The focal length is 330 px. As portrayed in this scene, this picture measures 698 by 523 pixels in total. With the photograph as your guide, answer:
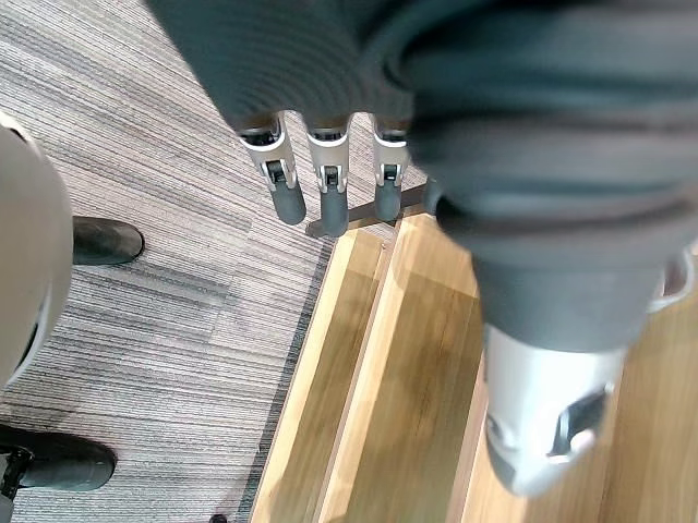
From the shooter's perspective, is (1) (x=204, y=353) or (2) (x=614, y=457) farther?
(1) (x=204, y=353)

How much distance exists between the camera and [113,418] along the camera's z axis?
479mm

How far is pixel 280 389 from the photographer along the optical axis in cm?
60.3

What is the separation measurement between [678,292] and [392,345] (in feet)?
0.85

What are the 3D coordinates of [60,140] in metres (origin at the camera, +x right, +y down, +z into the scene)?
(-0.405, -0.178, 0.446)

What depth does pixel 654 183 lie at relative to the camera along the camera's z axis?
0.05 metres

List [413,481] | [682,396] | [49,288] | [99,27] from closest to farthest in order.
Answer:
1. [49,288]
2. [682,396]
3. [413,481]
4. [99,27]

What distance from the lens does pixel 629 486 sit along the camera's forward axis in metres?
0.32

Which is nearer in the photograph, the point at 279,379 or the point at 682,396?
the point at 682,396

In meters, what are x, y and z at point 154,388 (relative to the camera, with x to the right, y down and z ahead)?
(-0.311, 0.179, 0.503)

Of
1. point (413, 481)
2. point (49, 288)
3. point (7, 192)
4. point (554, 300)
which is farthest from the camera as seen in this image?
point (413, 481)

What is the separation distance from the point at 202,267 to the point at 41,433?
0.979 ft

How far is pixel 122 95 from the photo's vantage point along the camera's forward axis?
482 millimetres

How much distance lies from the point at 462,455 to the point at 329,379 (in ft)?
1.02

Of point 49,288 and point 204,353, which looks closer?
point 49,288

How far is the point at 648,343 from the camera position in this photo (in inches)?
13.39

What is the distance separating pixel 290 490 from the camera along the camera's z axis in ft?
1.65

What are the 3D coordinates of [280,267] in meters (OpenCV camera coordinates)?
(-0.142, -0.007, 0.603)

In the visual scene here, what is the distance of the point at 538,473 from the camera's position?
0.276ft

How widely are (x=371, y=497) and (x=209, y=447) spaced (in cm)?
31.6

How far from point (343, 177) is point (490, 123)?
112 mm

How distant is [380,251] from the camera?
0.58m
